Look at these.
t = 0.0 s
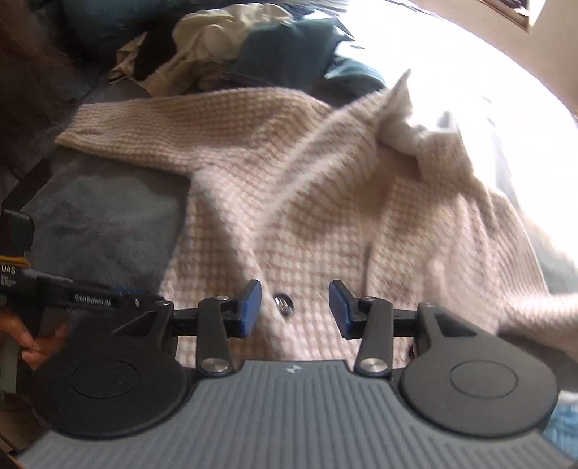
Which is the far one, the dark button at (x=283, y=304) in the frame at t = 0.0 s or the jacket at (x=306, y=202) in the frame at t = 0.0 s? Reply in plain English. Depth comparison of the dark button at (x=283, y=304) in the frame at t = 0.0 s and the jacket at (x=306, y=202) in the frame at t = 0.0 s: the farther is the jacket.
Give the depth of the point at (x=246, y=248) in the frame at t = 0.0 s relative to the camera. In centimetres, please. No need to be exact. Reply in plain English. In camera coordinates, the point at (x=246, y=248) in the frame at t = 0.0 s has a depth of 27 centimetres.
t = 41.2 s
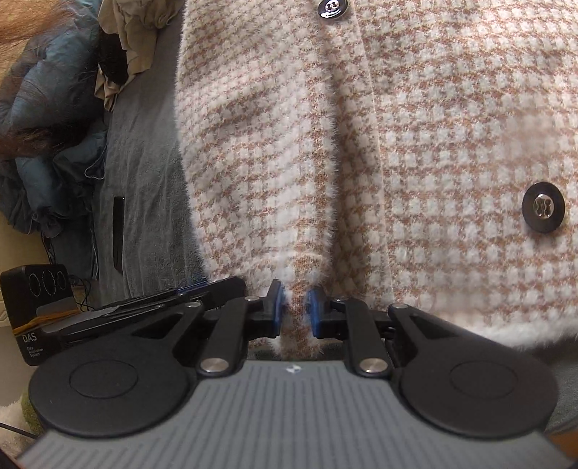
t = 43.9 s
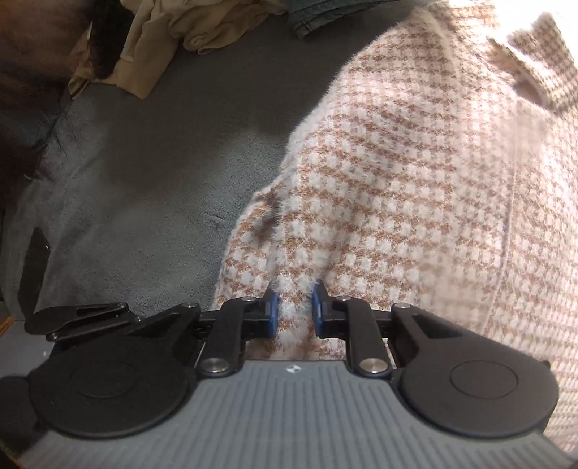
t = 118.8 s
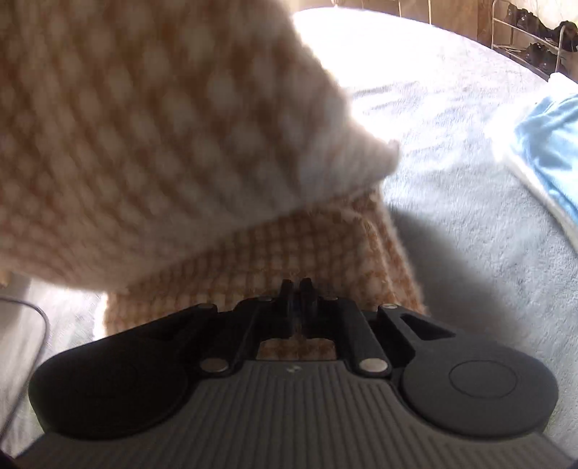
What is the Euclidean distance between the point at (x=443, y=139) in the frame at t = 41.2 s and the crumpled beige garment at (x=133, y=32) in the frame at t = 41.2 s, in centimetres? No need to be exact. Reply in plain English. The straight-line distance between the point at (x=443, y=139) in the frame at t = 41.2 s and the crumpled beige garment at (x=133, y=32) in the frame at t = 41.2 s is 53 centimetres.
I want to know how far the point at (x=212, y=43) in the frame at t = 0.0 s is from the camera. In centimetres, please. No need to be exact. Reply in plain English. The range from the camera to the point at (x=212, y=43) in the frame at t = 0.0 s is 36 centimetres.
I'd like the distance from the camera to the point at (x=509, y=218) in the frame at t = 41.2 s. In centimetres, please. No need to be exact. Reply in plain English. The depth of the point at (x=509, y=218) in the frame at t = 41.2 s is 12 centimetres.
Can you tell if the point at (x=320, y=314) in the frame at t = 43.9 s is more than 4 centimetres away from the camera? Yes.
